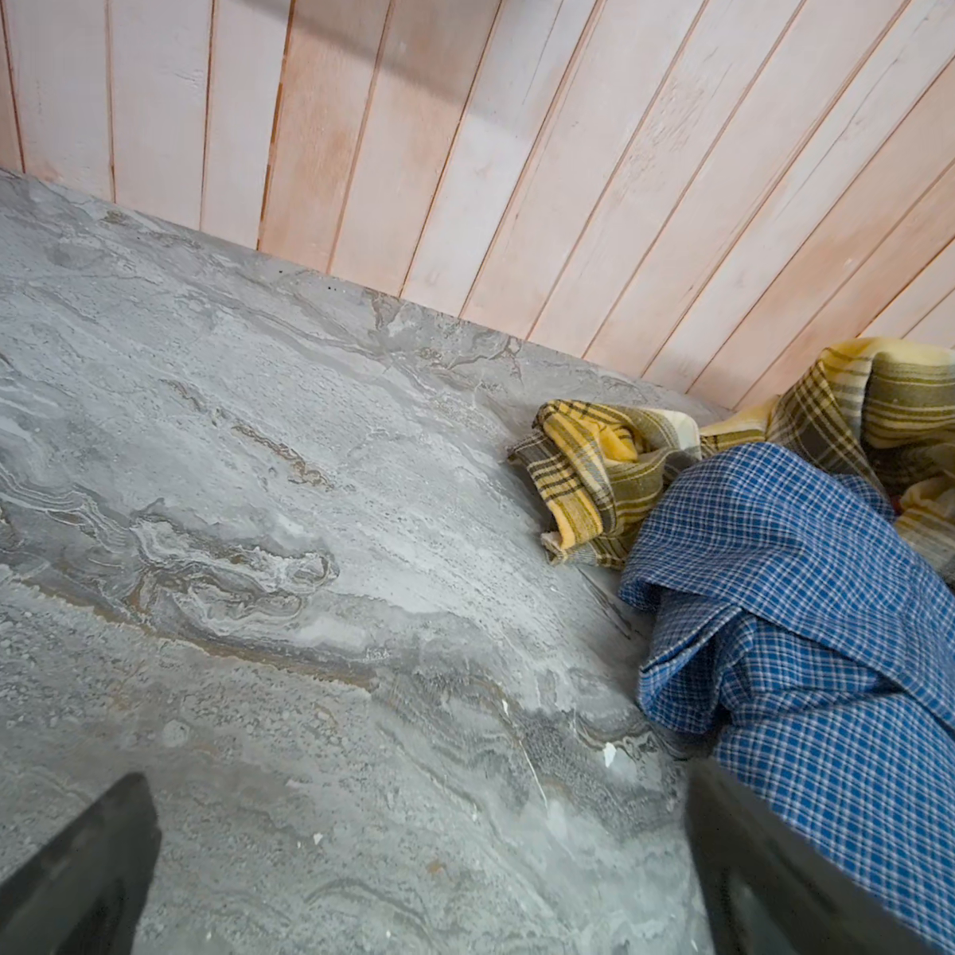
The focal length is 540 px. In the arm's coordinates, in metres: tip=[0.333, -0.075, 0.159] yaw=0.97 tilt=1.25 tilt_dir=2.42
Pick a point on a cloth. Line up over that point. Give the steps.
Cloth: pixel (602, 455)
Going straight down, the gripper lands at: (279, 928)
Error right in the picture ≈ 0.167 m
Error up in the picture ≈ 0.237 m
Picture right, in the arm's axes = (cos(yaw), sin(yaw)) = (cos(0.97), sin(0.97)) = (0.565, 0.825)
Picture up, in the arm's axes = (-sin(yaw), cos(yaw)) = (-0.825, 0.565)
Move = error right × picture right + error up × picture up = 0.167 × (0.565, 0.825) + 0.237 × (-0.825, 0.565) = (-0.101, 0.272) m
Goal = tip + move = (0.333, -0.075) + (-0.101, 0.272) = (0.232, 0.197) m
Distance to move = √((-0.101)² + 0.272²) = 0.290 m
Lined up before moving (within 0.02 m)? 0.290 ≥ 0.02, so no
